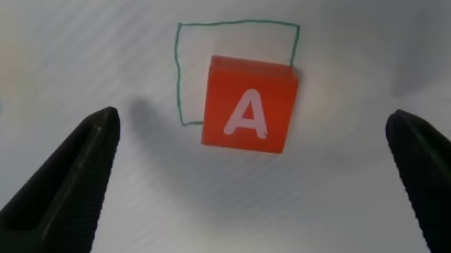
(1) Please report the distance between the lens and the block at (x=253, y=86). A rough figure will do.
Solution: 12 centimeters.
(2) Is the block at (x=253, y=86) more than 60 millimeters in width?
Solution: Nope.
